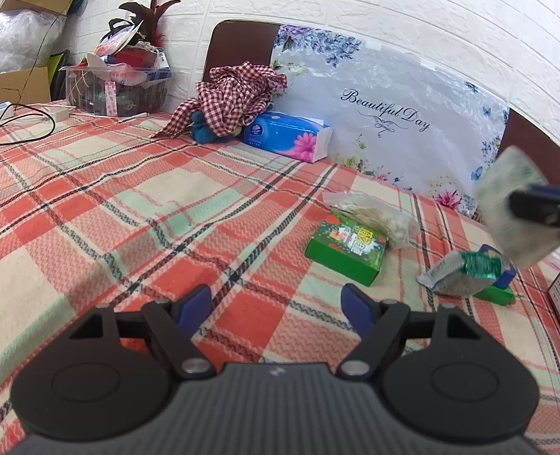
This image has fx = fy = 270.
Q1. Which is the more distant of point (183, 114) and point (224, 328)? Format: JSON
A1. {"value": "point (183, 114)"}

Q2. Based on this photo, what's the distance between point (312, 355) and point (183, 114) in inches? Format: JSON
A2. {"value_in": 15.1}

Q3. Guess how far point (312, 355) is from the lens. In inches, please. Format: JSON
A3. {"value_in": 5.4}

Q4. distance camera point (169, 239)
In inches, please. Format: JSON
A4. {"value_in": 7.6}

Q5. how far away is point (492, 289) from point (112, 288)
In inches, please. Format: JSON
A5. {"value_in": 13.1}

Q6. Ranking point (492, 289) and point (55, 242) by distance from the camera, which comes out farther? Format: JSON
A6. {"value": "point (492, 289)"}

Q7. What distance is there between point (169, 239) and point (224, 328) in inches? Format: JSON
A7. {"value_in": 3.5}

